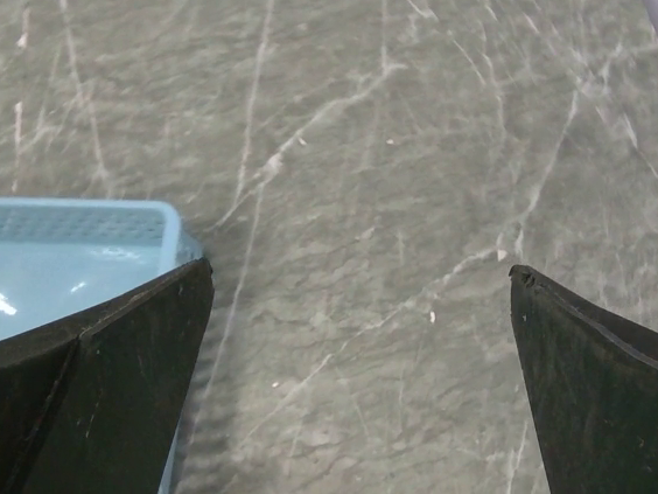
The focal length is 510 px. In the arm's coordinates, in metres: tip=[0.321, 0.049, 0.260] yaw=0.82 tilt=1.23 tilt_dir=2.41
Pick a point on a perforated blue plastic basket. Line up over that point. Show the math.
Perforated blue plastic basket: pixel (22, 259)
Spot straight below the gripper: (393, 353)
Gap right in the picture ≈ -0.307 m
Gap up in the picture ≈ 0.074 m
Picture right, in the arm's axes = (cos(yaw), sin(yaw)) = (cos(0.82), sin(0.82)) = (0.682, 0.731)
Picture up, in the arm's axes = (-sin(yaw), cos(yaw)) = (-0.731, 0.682)
Move = gap right · picture right + gap up · picture up = -0.307 · (0.682, 0.731) + 0.074 · (-0.731, 0.682) = (-0.263, -0.174) m
Target = tip + move = (0.321, 0.049) + (-0.263, -0.174) = (0.058, -0.125) m
Length of the move = √((-0.263)² + (-0.174)²) = 0.315 m
Lined up before moving (within 0.02 m)? 0.315 ≥ 0.02, so no
